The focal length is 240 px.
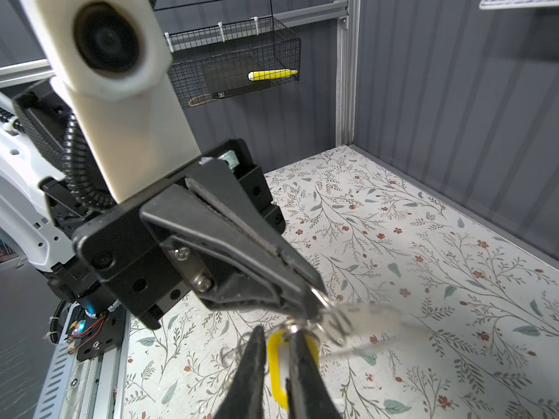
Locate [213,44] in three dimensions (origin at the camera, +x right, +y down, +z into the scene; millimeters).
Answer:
(-165, -386, 577)

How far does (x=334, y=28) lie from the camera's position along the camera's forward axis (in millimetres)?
682

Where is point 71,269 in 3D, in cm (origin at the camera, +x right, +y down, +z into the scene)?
(-32.8, 8.8, 37.0)

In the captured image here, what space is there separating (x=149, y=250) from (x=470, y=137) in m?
0.63

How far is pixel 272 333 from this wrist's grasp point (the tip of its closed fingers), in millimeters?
2

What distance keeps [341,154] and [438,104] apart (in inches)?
12.01

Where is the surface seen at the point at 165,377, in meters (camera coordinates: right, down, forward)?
(-0.176, 0.242, 0.366)

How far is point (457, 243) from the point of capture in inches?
18.41

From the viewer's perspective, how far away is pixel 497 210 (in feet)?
1.65

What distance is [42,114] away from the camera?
0.476 ft

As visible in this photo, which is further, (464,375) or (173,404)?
(173,404)

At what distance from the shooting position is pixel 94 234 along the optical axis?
9.5cm

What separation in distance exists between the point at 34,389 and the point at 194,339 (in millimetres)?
256

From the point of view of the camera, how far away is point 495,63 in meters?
0.42

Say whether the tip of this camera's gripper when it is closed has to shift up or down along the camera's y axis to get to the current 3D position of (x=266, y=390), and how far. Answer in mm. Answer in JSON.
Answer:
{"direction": "down", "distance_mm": 189}

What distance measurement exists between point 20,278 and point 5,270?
79 millimetres

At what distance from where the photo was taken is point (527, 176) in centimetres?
43.4

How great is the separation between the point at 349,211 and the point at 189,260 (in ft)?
1.69

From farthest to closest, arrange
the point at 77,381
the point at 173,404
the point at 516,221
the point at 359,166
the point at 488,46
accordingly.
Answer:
the point at 359,166
the point at 516,221
the point at 488,46
the point at 77,381
the point at 173,404

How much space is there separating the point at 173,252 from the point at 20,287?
0.72 m

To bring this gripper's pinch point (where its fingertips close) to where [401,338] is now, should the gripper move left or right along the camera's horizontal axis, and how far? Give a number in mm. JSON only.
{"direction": "right", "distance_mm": 183}

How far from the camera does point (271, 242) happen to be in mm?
83

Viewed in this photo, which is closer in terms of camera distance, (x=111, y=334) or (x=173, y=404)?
(x=173, y=404)

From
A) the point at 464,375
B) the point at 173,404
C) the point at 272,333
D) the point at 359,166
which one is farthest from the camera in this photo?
the point at 359,166

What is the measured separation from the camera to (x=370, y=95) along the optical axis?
2.358ft

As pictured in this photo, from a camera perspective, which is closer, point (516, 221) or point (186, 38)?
point (516, 221)

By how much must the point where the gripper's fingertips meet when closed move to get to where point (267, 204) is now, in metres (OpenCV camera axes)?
(-0.006, -0.051, 0.066)
